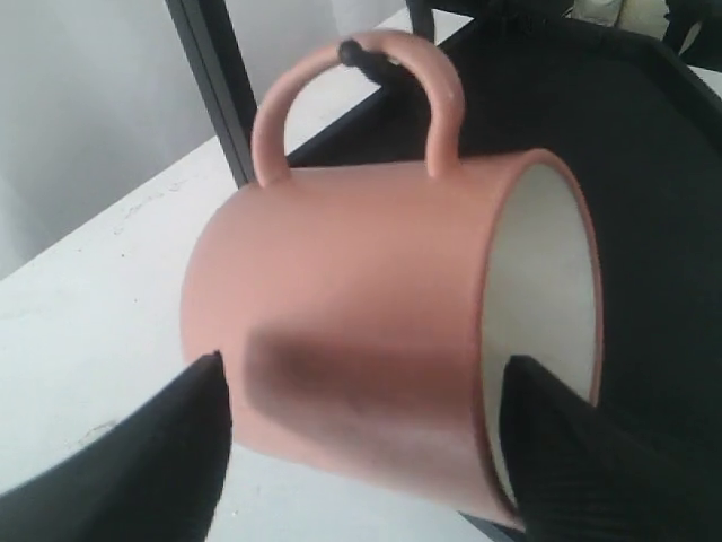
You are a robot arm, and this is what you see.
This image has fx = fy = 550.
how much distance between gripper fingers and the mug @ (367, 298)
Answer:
~2 cm
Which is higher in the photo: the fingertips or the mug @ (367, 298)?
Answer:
the mug @ (367, 298)
